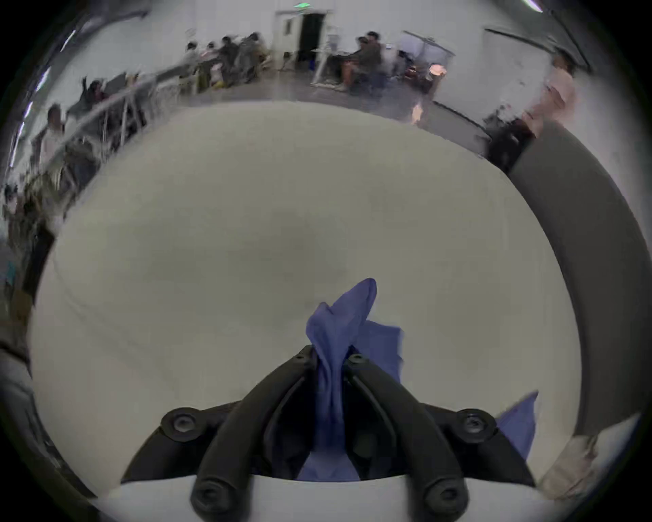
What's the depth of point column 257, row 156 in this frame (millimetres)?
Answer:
The depth is 385 millimetres.
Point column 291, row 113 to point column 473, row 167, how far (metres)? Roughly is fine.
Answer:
It's about 0.76 metres.
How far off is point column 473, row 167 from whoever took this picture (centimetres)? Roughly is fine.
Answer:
Looks like 59 centimetres.
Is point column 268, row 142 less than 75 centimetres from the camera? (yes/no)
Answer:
yes
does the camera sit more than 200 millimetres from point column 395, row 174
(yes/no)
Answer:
yes
